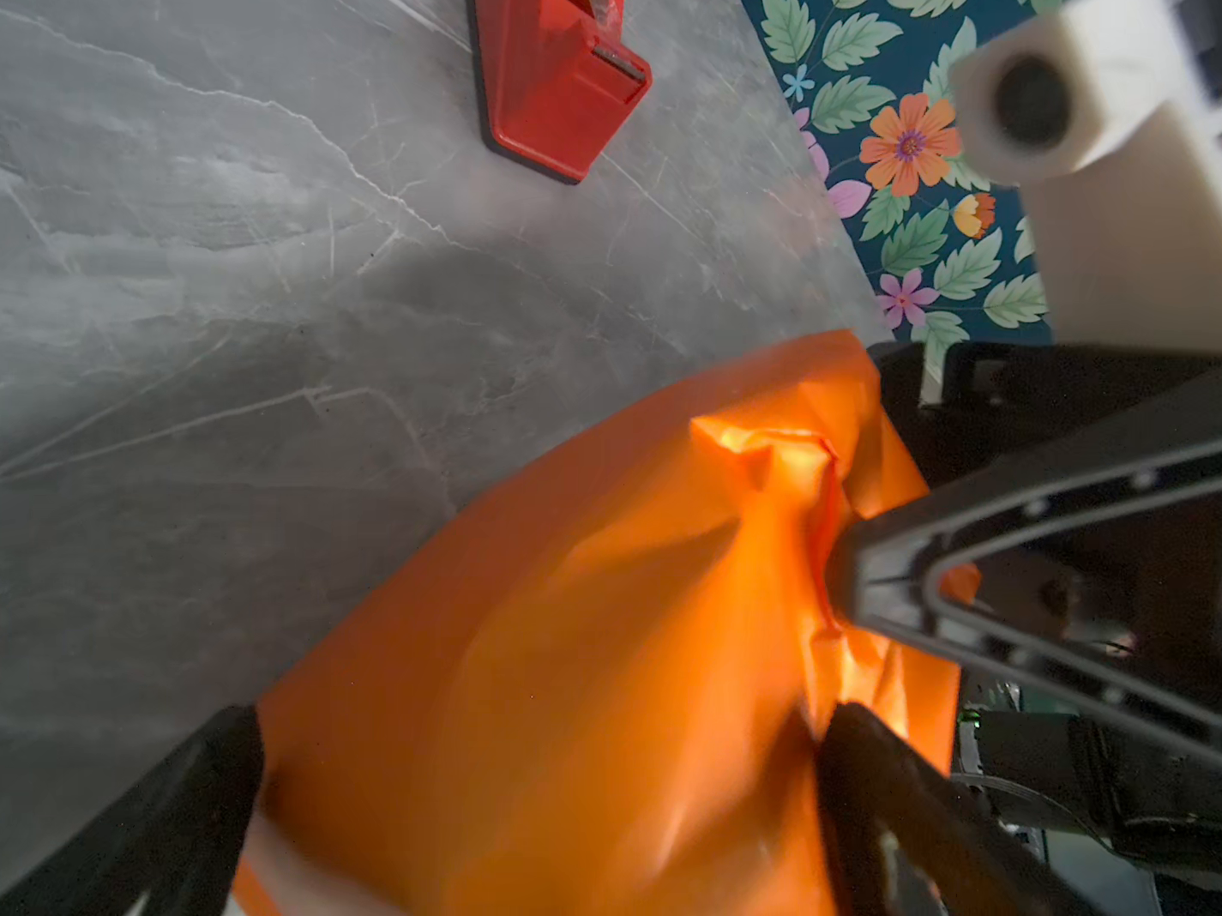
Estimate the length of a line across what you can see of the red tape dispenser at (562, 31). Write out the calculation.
Actual span ≈ 7.3 cm
Opposite edges: (475, 42), (621, 24)
Apparent span = √((621 - 475)² + (42 - 24)²) = 147 px
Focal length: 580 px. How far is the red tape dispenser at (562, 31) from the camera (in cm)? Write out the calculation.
Distance from the camera = focal length · actual span / apparent span = 580 · 7.3 / 147 = 28.8 cm
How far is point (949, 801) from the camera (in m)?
0.07
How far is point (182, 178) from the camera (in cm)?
18.8
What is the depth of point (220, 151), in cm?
19.9
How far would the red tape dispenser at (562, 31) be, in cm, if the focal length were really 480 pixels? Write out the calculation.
Distance from the camera = focal length · actual span / apparent span = 480 · 7.3 / 147 = 23.8 cm
